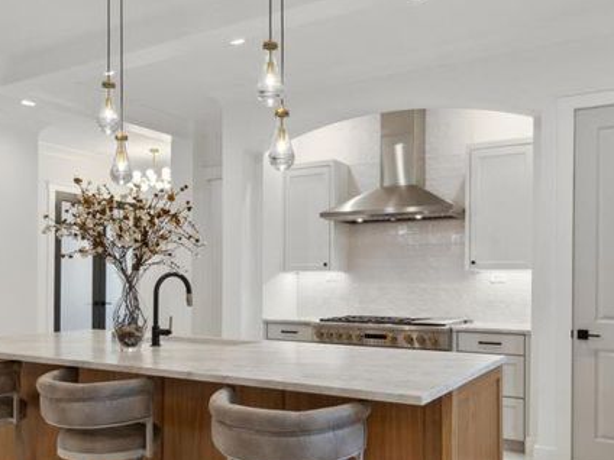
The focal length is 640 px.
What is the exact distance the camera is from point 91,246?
308 centimetres

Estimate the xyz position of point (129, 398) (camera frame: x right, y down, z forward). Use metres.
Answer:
(-0.68, 0.65, 2.42)

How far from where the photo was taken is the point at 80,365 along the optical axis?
263 centimetres

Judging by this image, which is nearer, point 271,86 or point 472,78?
point 271,86

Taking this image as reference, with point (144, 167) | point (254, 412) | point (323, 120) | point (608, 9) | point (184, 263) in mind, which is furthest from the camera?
point (144, 167)

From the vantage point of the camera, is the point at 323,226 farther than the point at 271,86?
Yes

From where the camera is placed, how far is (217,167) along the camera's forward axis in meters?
6.75

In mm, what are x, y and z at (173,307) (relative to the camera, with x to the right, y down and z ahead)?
(-1464, 859, 6942)

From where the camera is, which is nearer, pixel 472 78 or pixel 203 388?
pixel 203 388

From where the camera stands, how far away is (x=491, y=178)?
4733 mm

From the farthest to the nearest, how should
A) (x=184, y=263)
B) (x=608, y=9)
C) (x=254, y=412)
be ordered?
(x=184, y=263)
(x=608, y=9)
(x=254, y=412)

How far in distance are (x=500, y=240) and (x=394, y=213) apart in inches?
31.9

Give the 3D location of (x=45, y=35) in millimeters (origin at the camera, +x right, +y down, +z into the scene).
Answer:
(-1790, -1315, 4508)

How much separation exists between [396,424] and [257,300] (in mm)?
3262

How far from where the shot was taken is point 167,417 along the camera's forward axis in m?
2.71

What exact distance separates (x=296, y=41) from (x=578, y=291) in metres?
2.42

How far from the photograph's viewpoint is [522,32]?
13.8ft

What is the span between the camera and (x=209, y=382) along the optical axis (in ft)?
8.40

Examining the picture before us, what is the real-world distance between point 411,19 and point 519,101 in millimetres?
916

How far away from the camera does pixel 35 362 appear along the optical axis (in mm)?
2914

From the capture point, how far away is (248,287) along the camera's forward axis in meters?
5.42

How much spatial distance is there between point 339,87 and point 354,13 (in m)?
1.13

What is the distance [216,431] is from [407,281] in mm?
3618
